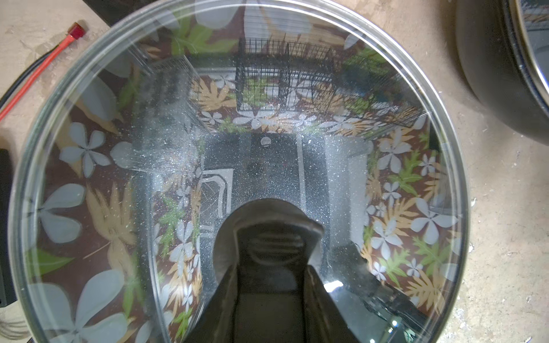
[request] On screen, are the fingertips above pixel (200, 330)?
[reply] yes
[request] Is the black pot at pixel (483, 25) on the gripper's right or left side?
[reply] right
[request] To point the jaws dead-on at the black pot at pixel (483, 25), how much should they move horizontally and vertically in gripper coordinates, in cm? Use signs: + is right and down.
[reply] (17.7, -11.6)
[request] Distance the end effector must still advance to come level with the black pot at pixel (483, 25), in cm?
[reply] 13.2
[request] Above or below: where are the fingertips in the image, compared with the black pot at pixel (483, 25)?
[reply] below
